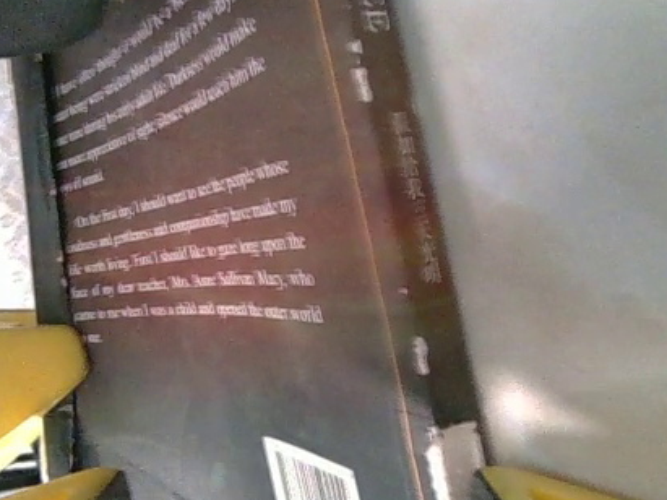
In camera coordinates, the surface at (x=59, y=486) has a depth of 8 cm.
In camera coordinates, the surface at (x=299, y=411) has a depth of 11 cm.
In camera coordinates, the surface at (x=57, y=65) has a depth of 17 cm.
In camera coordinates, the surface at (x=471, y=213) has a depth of 9 cm.
